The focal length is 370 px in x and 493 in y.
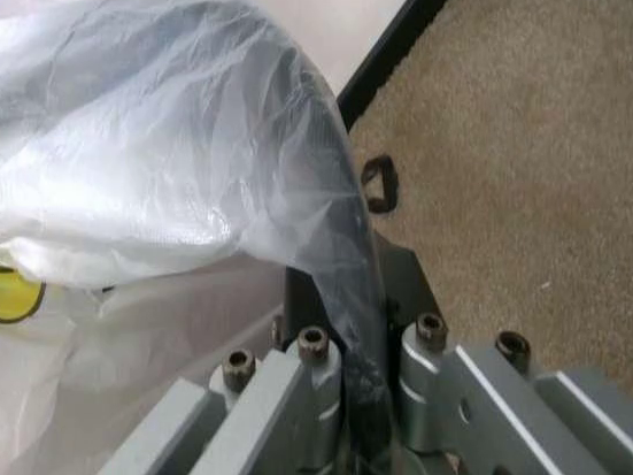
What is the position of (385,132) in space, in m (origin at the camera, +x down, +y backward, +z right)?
(-0.108, -0.522, 0.095)

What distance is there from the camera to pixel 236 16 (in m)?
0.12

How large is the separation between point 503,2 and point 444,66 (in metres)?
0.08

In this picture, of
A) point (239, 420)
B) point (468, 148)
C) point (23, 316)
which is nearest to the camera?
point (239, 420)

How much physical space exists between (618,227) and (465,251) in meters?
0.13

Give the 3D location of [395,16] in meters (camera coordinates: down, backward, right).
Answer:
(-0.217, -0.496, 0.104)

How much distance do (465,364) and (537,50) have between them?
0.45m

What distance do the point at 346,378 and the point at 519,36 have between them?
1.521ft

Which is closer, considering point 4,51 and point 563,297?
point 4,51

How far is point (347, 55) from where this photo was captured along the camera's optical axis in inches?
19.38

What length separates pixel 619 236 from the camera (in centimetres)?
34.9

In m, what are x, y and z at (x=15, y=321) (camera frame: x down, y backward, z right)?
(0.029, -0.165, -0.139)

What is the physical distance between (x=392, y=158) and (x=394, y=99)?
0.07 metres

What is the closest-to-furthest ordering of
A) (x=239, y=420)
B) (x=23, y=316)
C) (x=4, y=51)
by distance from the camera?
(x=239, y=420) → (x=4, y=51) → (x=23, y=316)

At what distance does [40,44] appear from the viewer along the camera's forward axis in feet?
0.40

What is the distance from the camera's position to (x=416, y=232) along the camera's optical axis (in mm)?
467

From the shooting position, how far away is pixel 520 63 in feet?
1.43

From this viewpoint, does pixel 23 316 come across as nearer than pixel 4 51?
No

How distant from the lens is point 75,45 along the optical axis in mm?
119

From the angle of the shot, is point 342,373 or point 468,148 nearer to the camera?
point 342,373

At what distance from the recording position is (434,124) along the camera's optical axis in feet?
1.58

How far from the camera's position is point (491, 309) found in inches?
15.76

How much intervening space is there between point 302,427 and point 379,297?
0.04 m
